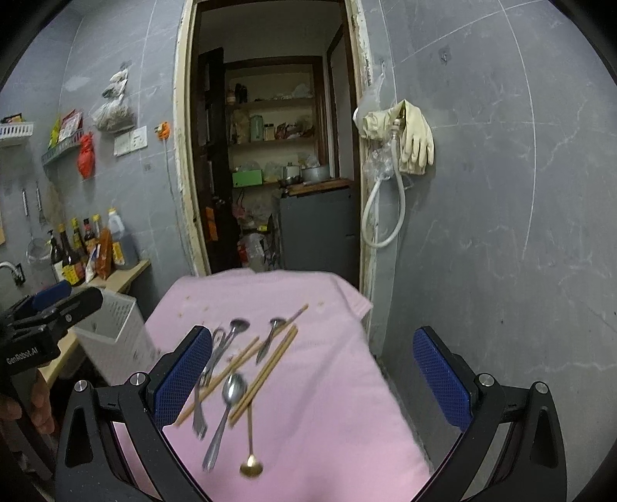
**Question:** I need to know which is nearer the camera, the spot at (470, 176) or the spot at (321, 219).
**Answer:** spot at (470, 176)

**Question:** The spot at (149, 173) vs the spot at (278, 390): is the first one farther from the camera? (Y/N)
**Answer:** Y

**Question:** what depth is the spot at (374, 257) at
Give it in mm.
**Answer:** 984

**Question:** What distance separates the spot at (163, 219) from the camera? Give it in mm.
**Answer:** 799

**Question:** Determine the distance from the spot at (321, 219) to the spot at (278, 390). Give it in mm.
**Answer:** 1047

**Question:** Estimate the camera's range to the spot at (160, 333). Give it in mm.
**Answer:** 426

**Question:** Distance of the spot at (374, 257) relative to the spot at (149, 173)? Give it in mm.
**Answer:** 988

